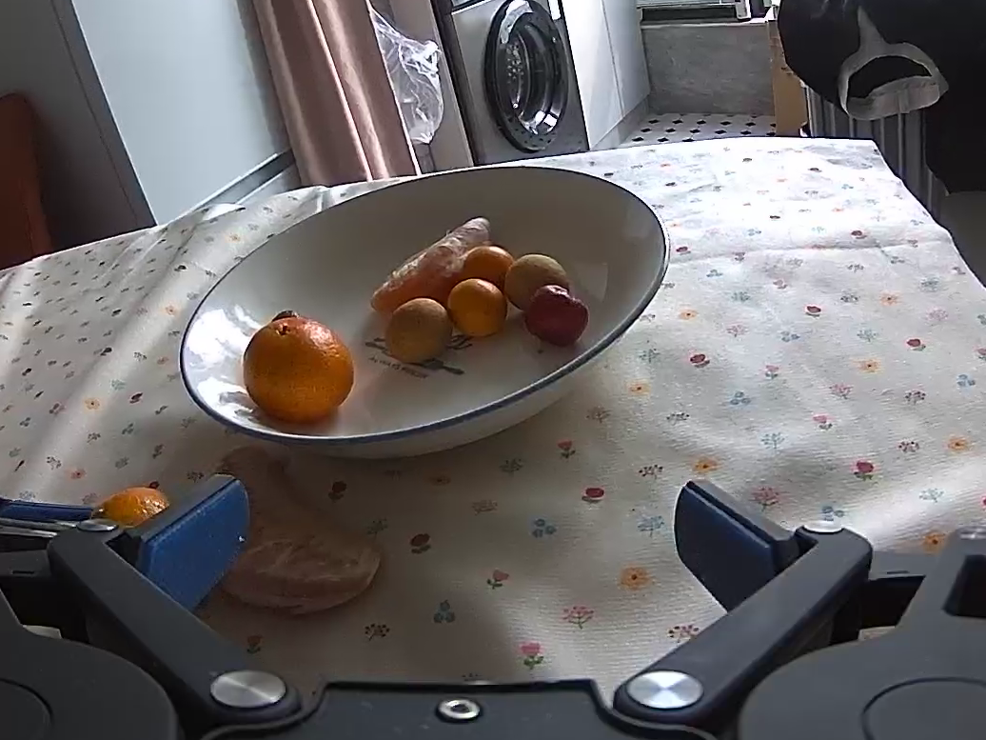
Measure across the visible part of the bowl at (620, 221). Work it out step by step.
Actual size ≈ 19.3 cm
Edges: (181, 376), (667, 255)
Apparent size = sqrt((667 - 181)^2 + (376 - 255)^2) = 501 px
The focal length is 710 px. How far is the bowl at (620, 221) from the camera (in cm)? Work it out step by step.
Depth = focal length * actual size / apparent size = 710 * 19.3 / 501 = 27.4 cm
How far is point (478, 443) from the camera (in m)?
0.249
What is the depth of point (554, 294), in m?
0.267
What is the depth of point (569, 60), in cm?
202.9
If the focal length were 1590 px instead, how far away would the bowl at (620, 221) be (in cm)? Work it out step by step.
Depth = focal length * actual size / apparent size = 1590 * 19.3 / 501 = 61.3 cm
